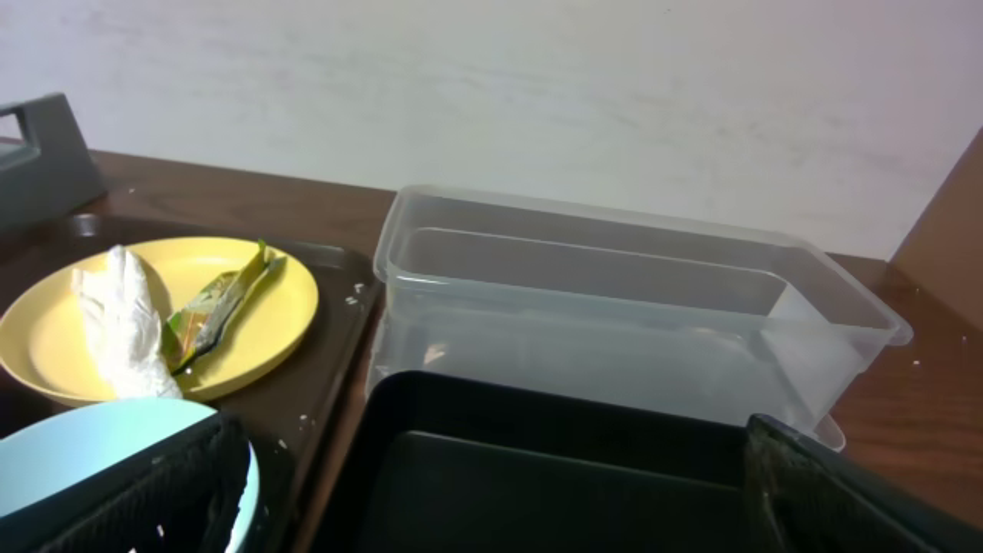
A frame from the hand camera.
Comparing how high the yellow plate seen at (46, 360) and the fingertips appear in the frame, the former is higher.
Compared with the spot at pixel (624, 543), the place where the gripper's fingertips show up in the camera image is higher.
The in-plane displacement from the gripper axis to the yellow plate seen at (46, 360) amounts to 26.8 centimetres left and 10.1 centimetres down.
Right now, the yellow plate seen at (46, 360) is 33.7 centimetres from the gripper tips.
